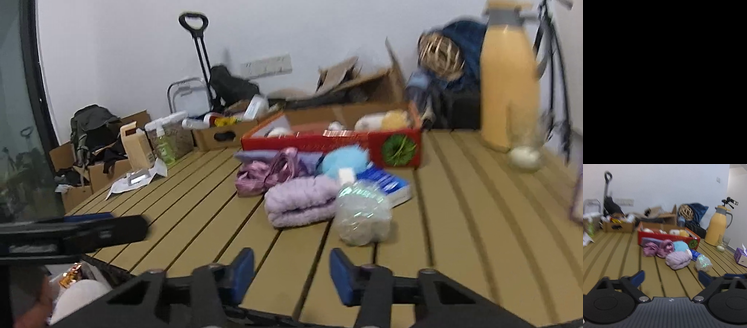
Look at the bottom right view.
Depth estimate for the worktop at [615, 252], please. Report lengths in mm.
I'd estimate 352 millimeters.
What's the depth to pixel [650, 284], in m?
It's about 0.242 meters away.
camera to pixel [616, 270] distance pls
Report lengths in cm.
Depth: 26.1 centimeters.
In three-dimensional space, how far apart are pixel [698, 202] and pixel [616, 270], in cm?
132.5 centimeters or so.
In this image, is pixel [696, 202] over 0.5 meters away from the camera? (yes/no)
Yes
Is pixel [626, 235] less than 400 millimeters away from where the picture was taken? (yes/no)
No
